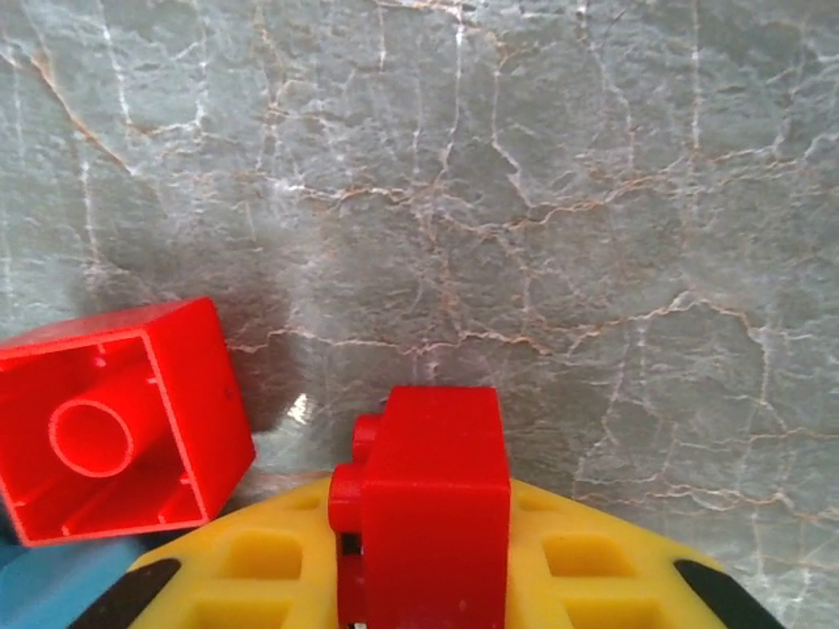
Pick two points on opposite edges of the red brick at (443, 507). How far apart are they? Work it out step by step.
Actual size ≈ 2.4 cm
Endpoints: (328, 507), (510, 507)
Size in pixels = 510 - 328 = 182 px
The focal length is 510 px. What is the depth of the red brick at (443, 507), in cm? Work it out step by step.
Depth = focal length * actual size / size in pixels = 510 * 2.4 / 182 = 6.7 cm
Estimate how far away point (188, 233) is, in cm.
9.0
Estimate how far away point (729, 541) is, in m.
0.099
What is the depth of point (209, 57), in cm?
8.2
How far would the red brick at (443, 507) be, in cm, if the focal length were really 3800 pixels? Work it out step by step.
Depth = focal length * actual size / size in pixels = 3800 * 2.4 / 182 = 50.1 cm
